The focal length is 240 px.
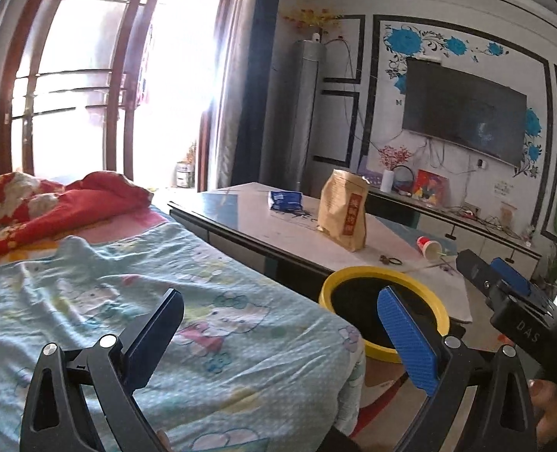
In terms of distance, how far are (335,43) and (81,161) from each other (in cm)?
265.8

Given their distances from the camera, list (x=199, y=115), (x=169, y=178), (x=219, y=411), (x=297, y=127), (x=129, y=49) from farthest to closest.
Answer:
(x=169, y=178)
(x=297, y=127)
(x=199, y=115)
(x=129, y=49)
(x=219, y=411)

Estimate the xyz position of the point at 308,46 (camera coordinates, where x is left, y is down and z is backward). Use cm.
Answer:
(-29.5, -175.0, -183.5)

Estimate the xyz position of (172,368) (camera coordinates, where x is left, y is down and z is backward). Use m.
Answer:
(0.104, 0.139, -0.186)

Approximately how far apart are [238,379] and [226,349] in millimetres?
39

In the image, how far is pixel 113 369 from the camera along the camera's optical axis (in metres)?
0.049

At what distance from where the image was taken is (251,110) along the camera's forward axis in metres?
1.873

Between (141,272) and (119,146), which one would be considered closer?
(141,272)

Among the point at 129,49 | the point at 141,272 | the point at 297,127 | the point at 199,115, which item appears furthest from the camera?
the point at 297,127

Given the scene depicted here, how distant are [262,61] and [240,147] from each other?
841mm

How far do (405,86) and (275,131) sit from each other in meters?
1.393

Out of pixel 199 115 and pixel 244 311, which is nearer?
pixel 244 311

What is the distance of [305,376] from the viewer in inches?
7.90

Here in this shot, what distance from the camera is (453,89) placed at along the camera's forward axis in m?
1.455

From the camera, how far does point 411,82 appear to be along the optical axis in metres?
1.684

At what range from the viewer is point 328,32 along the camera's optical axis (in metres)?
1.983

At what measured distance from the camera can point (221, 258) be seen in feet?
1.307

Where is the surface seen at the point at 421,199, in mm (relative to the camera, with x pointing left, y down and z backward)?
(-1300, -246, -1888)

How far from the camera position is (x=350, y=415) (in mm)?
303

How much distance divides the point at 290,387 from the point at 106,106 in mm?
1792

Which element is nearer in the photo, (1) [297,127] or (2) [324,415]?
(2) [324,415]

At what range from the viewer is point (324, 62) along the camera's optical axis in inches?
80.57

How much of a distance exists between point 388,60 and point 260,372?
265.7 cm
